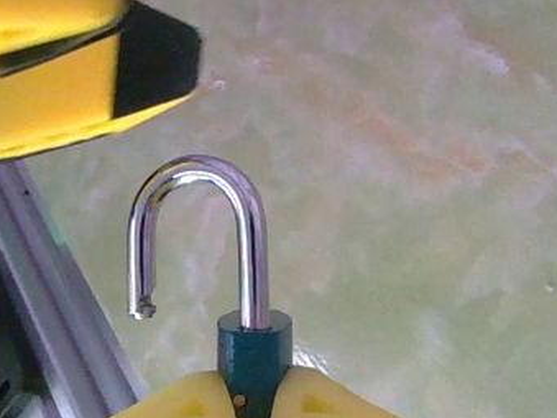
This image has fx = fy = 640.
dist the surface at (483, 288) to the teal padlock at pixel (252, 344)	0.141 metres
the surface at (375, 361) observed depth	0.225 metres
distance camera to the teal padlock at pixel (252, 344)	0.087 metres
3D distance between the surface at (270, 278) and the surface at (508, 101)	0.109 metres
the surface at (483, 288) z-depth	0.210 metres
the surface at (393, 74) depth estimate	0.243 metres
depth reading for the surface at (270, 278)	0.255 metres
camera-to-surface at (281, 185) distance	0.261 metres
